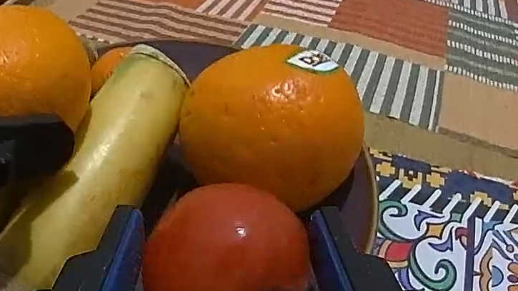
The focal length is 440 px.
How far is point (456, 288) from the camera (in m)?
0.145
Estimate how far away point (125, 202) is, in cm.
13.9
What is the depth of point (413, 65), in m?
0.558
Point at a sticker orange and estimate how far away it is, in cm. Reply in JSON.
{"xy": [271, 124], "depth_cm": 13.5}
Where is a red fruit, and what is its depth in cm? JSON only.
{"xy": [228, 267], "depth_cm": 10.3}
